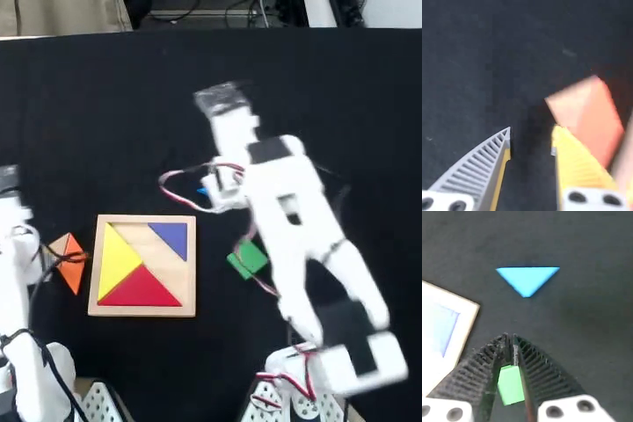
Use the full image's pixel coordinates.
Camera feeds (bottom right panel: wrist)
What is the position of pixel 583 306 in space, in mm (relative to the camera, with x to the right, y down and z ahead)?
(50, -9, 175)

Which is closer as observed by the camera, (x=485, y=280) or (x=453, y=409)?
(x=453, y=409)

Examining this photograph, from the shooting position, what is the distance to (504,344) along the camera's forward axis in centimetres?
12.0

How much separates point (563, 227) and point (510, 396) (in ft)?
0.510

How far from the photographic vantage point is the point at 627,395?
0.641 feet

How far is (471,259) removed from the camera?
163 millimetres

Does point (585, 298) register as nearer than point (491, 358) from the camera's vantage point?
No

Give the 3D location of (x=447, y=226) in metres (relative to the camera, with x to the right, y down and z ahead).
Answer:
(-0.063, -0.071, 0.157)

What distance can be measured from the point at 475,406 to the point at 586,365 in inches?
5.28

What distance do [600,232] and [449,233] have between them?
12.1cm

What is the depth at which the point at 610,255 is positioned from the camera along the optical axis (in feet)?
0.544

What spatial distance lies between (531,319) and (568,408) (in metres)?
0.107

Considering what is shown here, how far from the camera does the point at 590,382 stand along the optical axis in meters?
0.192

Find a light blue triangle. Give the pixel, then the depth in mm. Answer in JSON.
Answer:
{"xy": [527, 278], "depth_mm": 162}

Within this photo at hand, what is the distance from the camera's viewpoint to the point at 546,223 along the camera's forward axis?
0.159m

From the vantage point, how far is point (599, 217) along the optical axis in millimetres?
158

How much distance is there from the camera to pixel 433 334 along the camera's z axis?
0.579 feet

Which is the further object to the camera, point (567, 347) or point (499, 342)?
point (567, 347)
